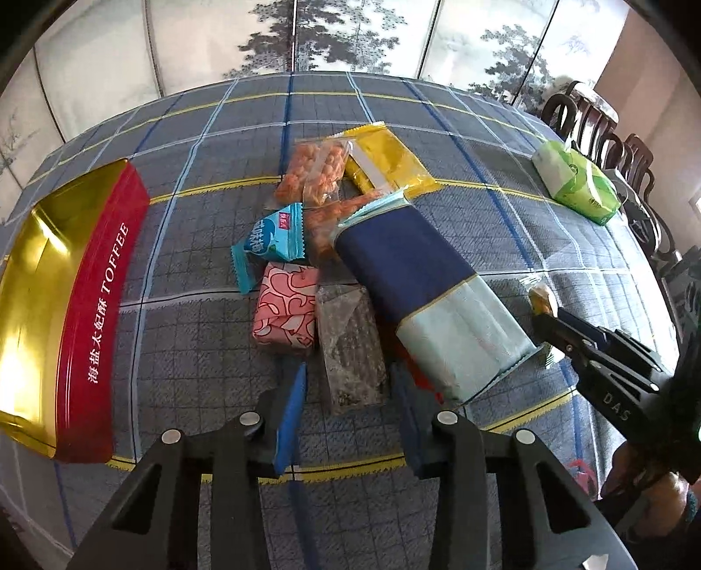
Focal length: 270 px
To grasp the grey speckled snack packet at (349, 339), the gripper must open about 1.0 inches.
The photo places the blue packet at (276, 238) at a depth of 5.7 inches.
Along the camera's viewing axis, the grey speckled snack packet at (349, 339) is 4.7 inches out.
